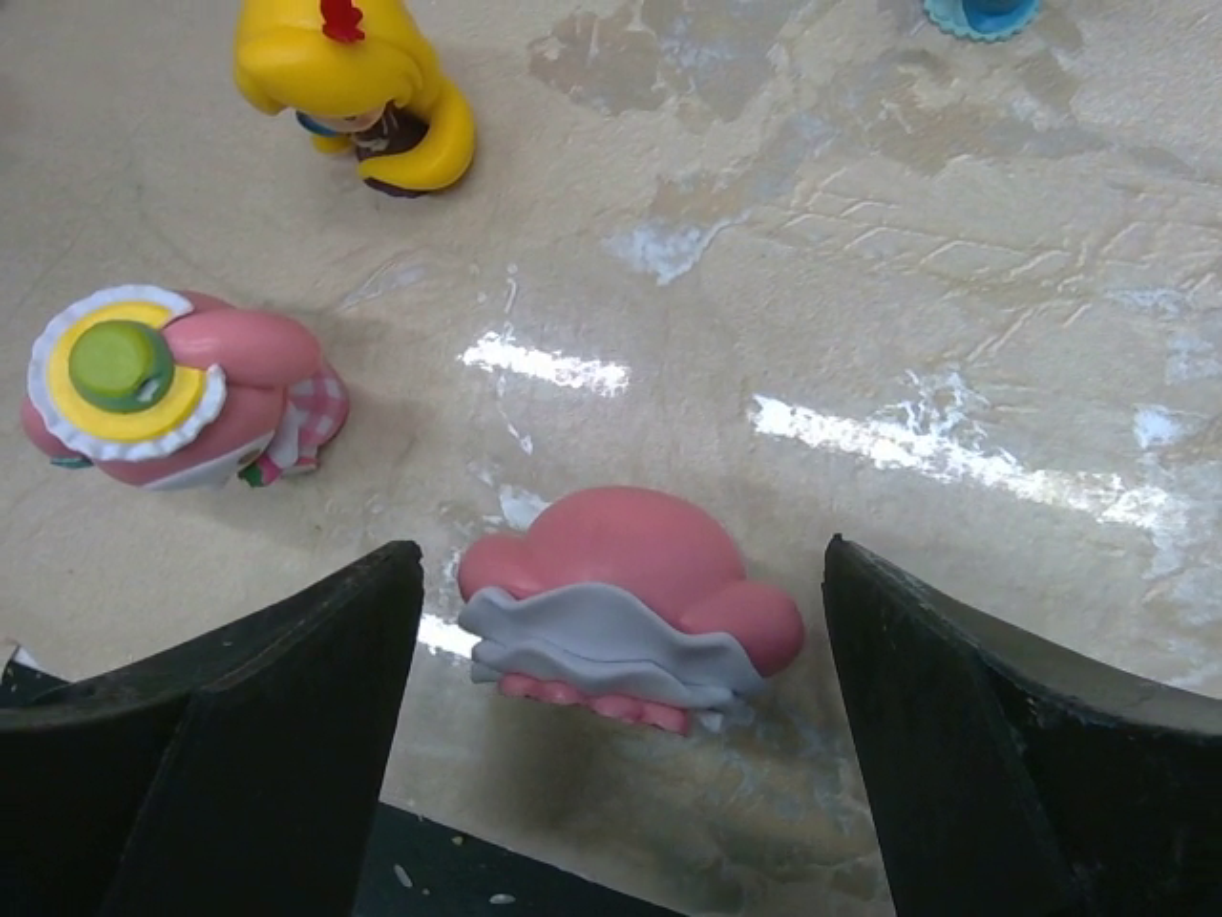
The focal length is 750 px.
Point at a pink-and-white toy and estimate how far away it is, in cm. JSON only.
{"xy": [159, 386], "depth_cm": 13.2}
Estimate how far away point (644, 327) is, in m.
0.174
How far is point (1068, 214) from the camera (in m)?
0.160
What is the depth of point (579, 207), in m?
0.180
